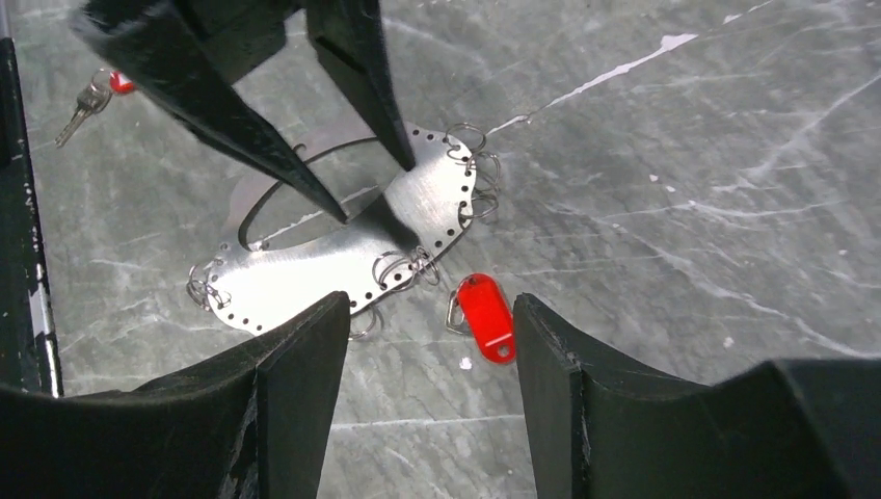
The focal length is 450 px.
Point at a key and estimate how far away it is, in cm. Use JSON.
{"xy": [92, 99], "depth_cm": 32.2}
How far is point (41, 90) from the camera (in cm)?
33.2
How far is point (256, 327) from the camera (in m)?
0.256
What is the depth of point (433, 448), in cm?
22.6
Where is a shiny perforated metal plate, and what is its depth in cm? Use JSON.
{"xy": [270, 281], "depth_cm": 26.3}
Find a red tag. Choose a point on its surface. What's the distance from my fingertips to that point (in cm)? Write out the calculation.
Where the fingertips would meet: pixel (431, 304), depth ≈ 14.9 cm
Red tag: pixel (481, 300), depth ≈ 23.9 cm
Forward = object depth - fingertip depth = 23.9 - 14.9 = 9.0 cm
Right of the fingertips ≈ 2.3 cm
Down from the fingertips ≈ 1.0 cm
Distance = √(forward² + right² + down²) = √(9.0² + 2.3² + 1.0²) = 9.3 cm
